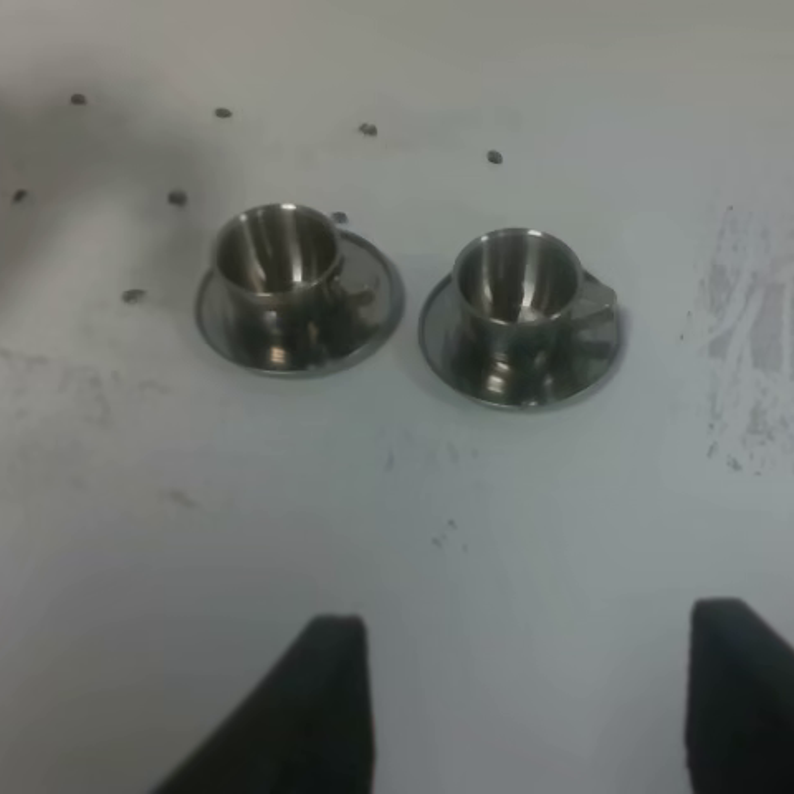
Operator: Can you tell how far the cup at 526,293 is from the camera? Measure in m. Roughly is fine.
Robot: 0.45
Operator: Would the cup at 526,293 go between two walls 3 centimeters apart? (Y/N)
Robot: N
